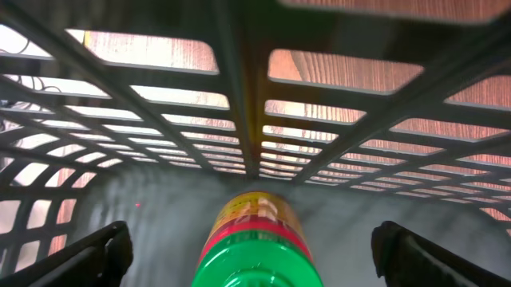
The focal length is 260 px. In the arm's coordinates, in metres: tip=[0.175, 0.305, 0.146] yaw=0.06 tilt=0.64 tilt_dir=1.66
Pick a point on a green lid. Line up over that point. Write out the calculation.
Green lid: at (254, 259)
Going straight down, the gripper lands at: (258, 209)
Offset right in the image ~ 0.000 m
Offset up in the image ~ -0.013 m
Image right, in the arm's axes = (cos(yaw), sin(yaw)) = (cos(0.06), sin(0.06)) = (0.998, 0.060)
Image up, in the arm's axes = (-sin(yaw), cos(yaw)) = (-0.060, 0.998)
Move = offset right * image right + offset up * image up = 0.000 * (0.998, 0.060) + (-0.013) * (-0.060, 0.998) = (0.001, -0.013) m
Target = tip + move = (0.175, 0.305) + (0.001, -0.013) = (0.176, 0.292) m
Distance to move = sqrt(0.001**2 + (-0.013)**2) = 0.013 m
Already lined up (within 0.02 m)? 0.013 < 0.02, so yes
